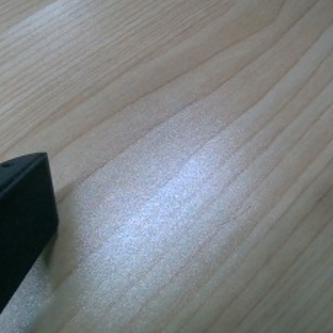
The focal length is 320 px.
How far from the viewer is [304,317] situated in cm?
8.4

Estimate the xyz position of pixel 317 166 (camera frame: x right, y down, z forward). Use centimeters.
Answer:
(5.0, 0.0, 10.1)

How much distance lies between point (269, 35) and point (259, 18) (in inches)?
0.40

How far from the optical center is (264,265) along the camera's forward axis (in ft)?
0.295

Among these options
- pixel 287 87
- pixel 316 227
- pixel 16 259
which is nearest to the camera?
pixel 16 259

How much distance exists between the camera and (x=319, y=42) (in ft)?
0.400

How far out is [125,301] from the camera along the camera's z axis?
88mm

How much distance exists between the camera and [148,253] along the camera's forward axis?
9.3cm

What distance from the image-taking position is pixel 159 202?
99 millimetres

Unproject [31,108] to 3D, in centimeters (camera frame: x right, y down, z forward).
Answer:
(-4.8, -2.1, 11.5)

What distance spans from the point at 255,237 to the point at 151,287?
0.110ft

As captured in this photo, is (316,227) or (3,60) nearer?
(316,227)

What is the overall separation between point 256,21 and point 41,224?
11.2 centimetres

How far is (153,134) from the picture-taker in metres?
0.109

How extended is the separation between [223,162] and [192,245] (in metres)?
0.029

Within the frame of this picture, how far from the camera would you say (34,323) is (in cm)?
8.7

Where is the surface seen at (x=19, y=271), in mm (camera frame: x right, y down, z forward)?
(-32, 23, 72)

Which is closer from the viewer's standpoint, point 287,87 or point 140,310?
point 140,310

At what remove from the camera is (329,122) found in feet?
0.352

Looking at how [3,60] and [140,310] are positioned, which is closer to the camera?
[140,310]

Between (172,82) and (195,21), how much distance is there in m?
0.032

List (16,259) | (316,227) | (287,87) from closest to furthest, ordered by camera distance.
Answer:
1. (16,259)
2. (316,227)
3. (287,87)
